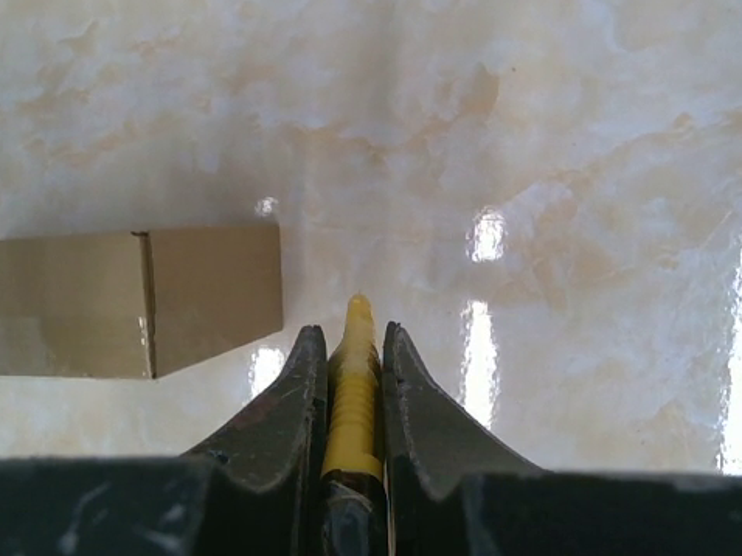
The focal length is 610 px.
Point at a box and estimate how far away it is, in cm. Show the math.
Location: (149, 305)
Opposite edges: (77, 237), (85, 376)
Size in pixels = sqrt((85 - 77)^2 + (376 - 237)^2) = 139 px
Real size ≈ 4.9 cm
Depth = focal length * real size / size in pixels = 610 * 4.9 / 139 = 21.5 cm
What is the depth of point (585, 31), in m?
0.24
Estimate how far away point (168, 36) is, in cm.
30.1
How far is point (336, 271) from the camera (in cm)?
27.9
